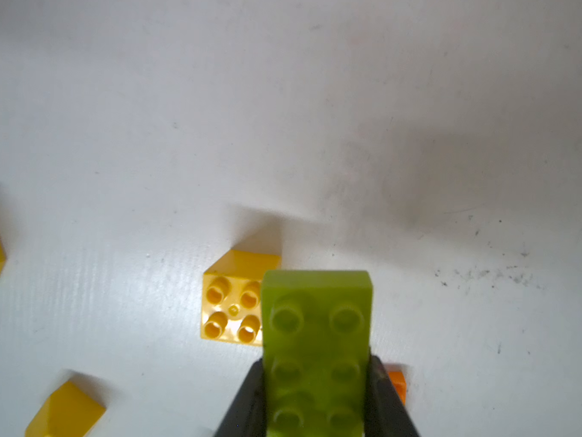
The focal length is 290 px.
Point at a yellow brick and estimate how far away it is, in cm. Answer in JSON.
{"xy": [230, 300], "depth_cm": 13.6}
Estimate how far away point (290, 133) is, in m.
0.16
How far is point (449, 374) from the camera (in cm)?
18.1
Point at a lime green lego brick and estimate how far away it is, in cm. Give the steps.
Pixel: (316, 313)
Edge pixels: (264, 371), (366, 372)
Span in pixels = √((366 - 264)² + (372 - 371)²) = 102 px
True span ≈ 3.0 cm
Depth = focal length · true span / span in pixels = 290 · 3.0 / 102 = 8.5 cm
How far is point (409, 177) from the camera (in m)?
0.17
